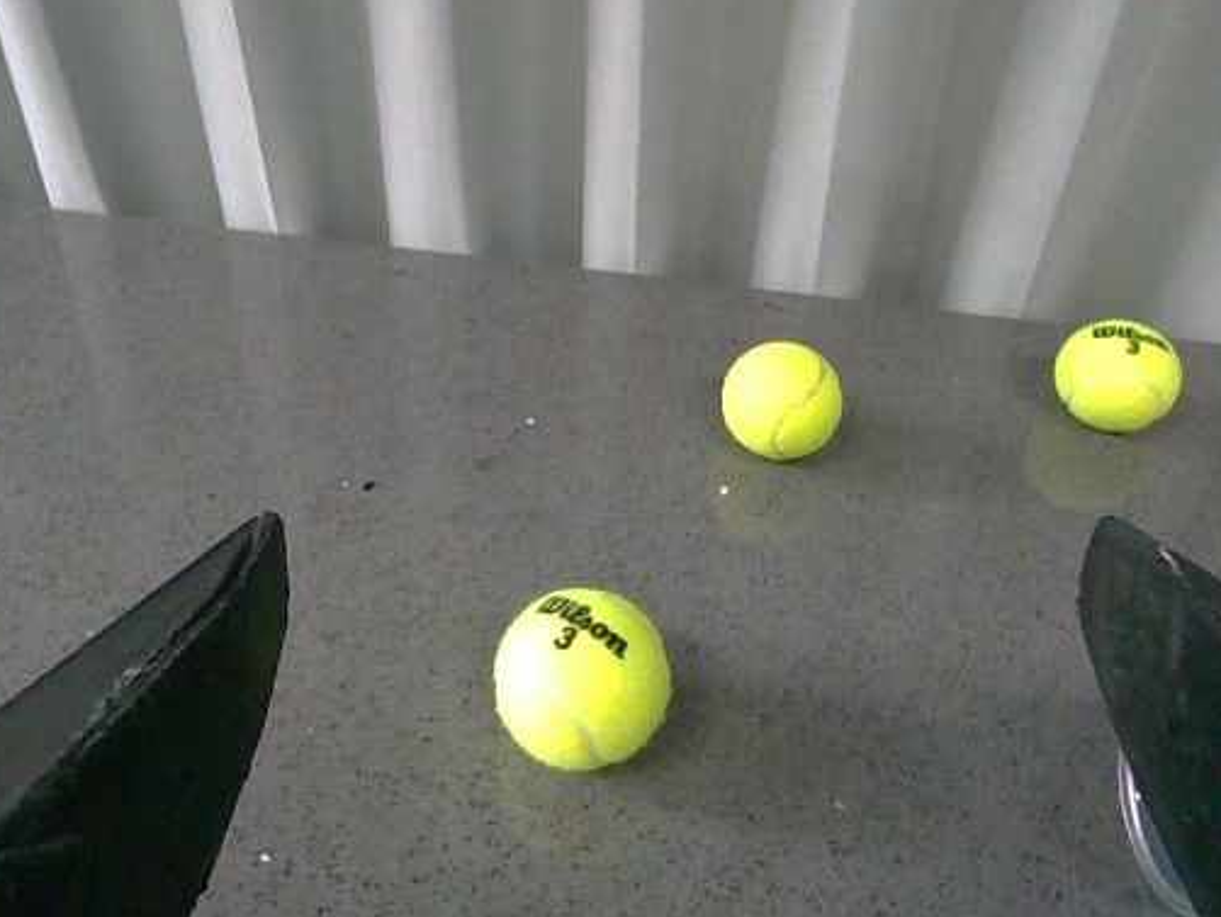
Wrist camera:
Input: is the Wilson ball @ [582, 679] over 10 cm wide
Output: nope
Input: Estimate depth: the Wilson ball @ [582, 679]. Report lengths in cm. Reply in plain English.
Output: Depth: 35.1 cm.
